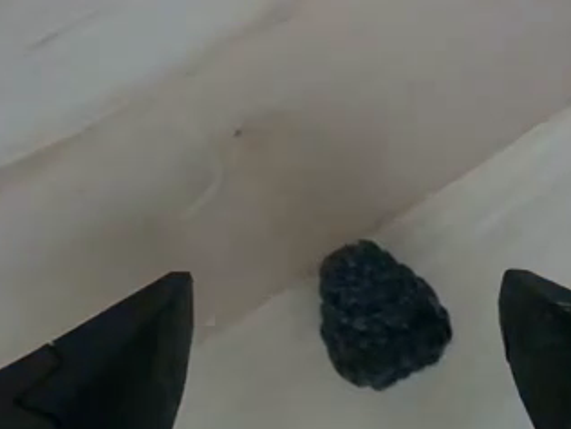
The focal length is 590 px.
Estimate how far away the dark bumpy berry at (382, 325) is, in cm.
11.3
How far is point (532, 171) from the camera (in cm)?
12.1
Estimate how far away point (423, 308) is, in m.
0.110
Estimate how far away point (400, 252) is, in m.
0.119
